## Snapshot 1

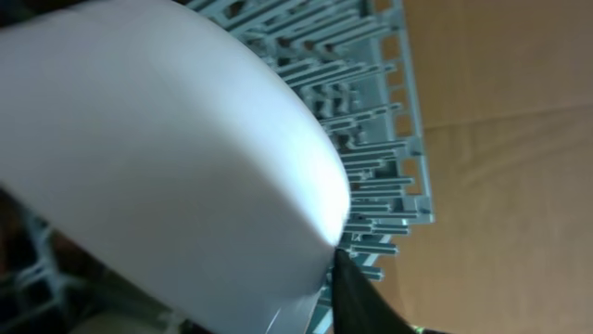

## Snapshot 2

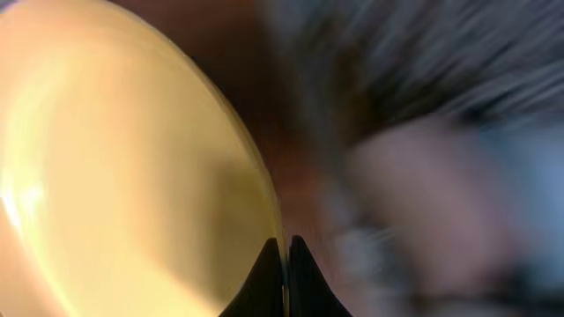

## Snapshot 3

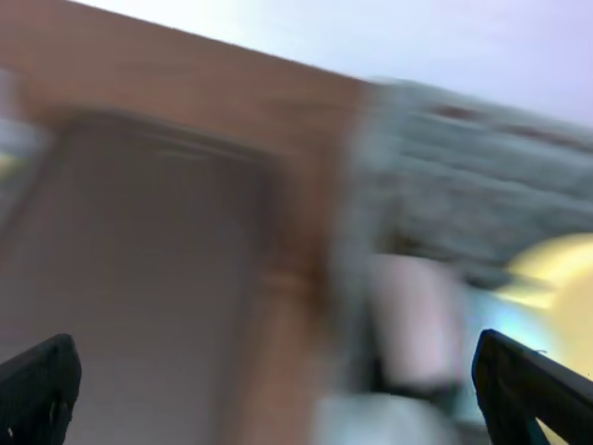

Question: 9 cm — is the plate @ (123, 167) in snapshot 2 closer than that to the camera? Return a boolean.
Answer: false

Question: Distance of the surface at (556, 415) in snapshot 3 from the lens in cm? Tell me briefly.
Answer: Depth: 7.3 cm.

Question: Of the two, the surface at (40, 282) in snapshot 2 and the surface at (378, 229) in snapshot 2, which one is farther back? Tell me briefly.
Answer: My answer is the surface at (378, 229) in snapshot 2.

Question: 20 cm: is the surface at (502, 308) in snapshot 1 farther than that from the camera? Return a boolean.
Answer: true

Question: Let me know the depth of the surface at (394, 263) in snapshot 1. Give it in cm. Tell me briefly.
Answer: It's 62.0 cm away.

